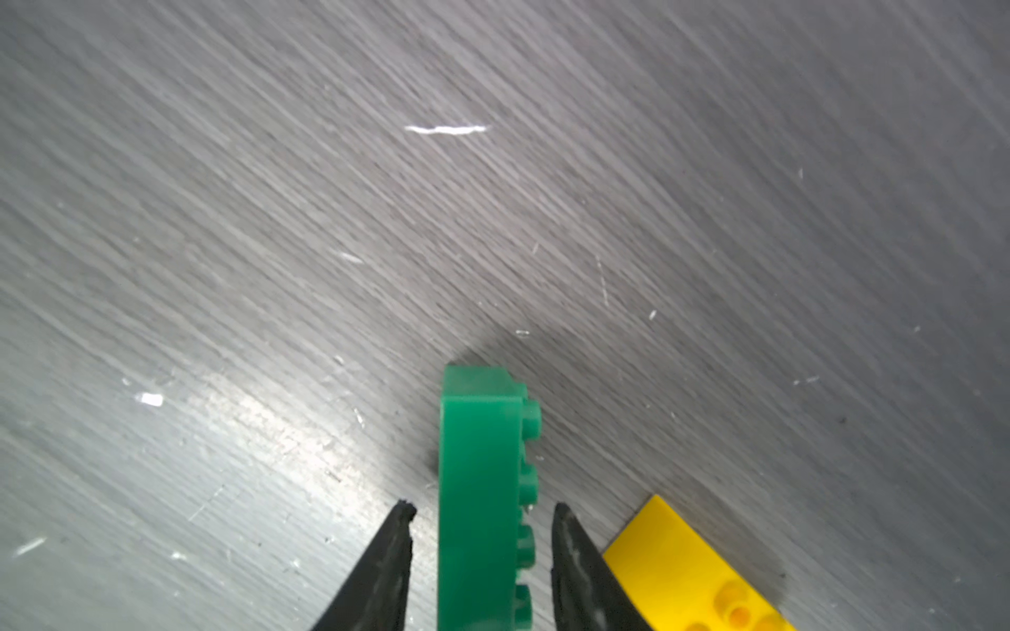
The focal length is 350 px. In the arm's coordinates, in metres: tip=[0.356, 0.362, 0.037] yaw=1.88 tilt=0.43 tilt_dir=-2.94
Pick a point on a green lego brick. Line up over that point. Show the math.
Green lego brick: pixel (489, 485)
Where the gripper would land: (491, 519)
Gap right in the image ≈ -0.001 m
Gap up in the image ≈ 0.018 m
Image right, in the arm's axes = (cos(yaw), sin(yaw)) = (cos(1.88), sin(1.88)) = (-0.304, 0.953)
Image up, in the arm's axes = (-sin(yaw), cos(yaw)) = (-0.953, -0.304)
Move = gap right × image right + gap up × image up = -0.001 × (-0.304, 0.953) + 0.018 × (-0.953, -0.304) = (-0.017, -0.006) m
Goal = tip + move = (0.356, 0.362) + (-0.017, -0.006) = (0.339, 0.356) m
Length of the move = √((-0.017)² + (-0.006)²) = 0.018 m
Lined up to begin with (within 0.02 m)? 0.018 < 0.02, so yes
